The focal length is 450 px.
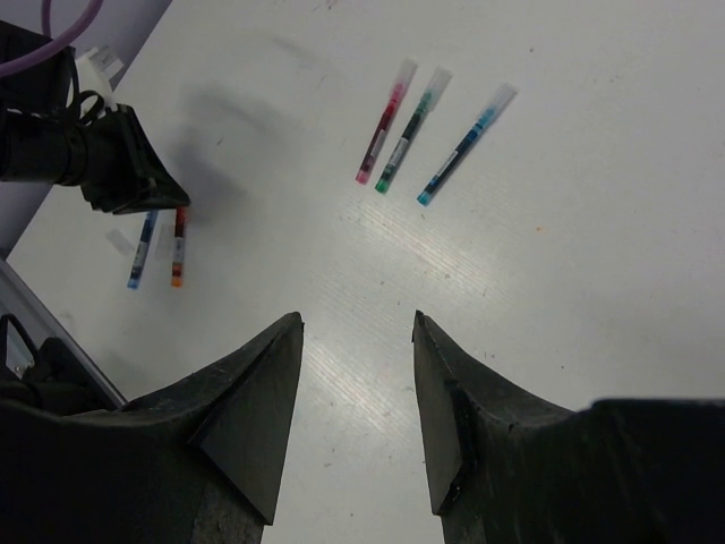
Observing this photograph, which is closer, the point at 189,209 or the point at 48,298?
the point at 189,209

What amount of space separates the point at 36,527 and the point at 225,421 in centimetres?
3.8

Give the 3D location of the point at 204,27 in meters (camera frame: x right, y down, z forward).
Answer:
(-0.222, -0.323, 0.589)

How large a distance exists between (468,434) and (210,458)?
0.130 ft

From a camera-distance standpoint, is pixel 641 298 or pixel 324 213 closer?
pixel 641 298

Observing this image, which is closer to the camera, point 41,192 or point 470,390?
point 470,390

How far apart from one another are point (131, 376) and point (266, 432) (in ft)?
1.616

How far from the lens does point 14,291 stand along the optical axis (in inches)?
23.92

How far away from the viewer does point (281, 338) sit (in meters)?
0.121

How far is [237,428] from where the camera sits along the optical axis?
81 millimetres

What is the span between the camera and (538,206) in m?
0.401

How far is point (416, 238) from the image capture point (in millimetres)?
433

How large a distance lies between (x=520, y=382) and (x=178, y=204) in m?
0.415

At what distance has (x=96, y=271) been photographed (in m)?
0.567

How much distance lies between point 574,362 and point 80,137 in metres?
0.475

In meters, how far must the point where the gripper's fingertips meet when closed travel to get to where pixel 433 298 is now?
0.275

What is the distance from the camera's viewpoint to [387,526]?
1.281 feet

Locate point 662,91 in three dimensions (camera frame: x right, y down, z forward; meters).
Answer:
(0.255, -0.156, 0.384)

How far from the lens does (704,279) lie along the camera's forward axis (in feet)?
1.140

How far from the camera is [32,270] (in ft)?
1.996

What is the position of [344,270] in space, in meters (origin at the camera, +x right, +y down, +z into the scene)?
(-0.026, 0.001, 0.452)

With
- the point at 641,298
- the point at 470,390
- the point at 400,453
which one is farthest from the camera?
the point at 400,453

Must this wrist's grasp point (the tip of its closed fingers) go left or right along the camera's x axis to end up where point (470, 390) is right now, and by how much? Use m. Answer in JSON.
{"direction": "right", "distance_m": 0.025}

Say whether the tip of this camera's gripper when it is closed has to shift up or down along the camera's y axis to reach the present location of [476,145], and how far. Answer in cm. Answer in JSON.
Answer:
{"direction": "up", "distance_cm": 13.9}

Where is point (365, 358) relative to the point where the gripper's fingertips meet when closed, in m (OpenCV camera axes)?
(0.000, 0.067, 0.278)

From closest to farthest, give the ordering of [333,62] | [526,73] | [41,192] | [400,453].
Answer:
[400,453]
[526,73]
[333,62]
[41,192]

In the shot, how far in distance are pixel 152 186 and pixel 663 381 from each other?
490mm
